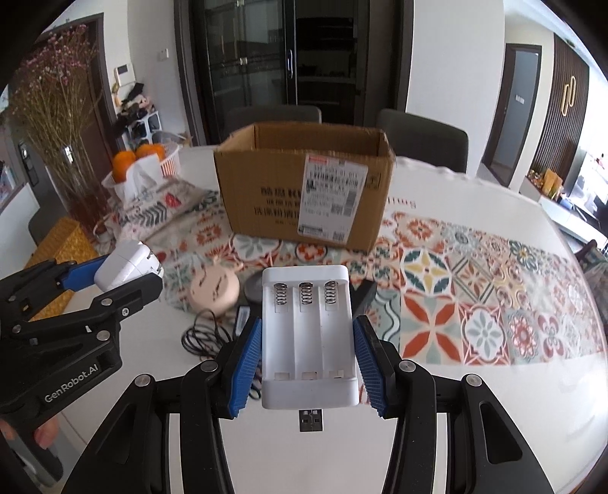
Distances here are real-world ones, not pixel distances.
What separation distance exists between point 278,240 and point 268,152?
15.2 cm

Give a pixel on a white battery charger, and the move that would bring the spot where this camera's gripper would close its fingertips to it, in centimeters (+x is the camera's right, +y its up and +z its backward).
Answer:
(309, 341), offset (0.0, -0.3, 1.7)

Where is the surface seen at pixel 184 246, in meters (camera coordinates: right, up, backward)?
(-0.218, 0.028, -0.376)

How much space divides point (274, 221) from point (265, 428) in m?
0.280

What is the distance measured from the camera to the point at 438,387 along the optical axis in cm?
6.5

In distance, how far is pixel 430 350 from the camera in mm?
247

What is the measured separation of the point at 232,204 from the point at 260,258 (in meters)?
0.095

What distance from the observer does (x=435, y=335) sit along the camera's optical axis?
0.260 m

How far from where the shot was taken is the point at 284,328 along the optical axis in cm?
11.6

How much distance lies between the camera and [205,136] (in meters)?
1.626

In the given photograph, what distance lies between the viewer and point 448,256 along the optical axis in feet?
1.156

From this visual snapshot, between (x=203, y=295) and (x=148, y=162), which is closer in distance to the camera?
(x=203, y=295)

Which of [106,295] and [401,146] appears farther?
[401,146]

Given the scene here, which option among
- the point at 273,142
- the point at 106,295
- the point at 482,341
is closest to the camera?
the point at 106,295

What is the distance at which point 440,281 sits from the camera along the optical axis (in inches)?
12.49

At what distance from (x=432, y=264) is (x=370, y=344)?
31.0cm

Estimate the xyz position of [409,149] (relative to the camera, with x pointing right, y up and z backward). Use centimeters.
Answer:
(37.4, 41.2, -73.5)

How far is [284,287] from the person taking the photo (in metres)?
0.126
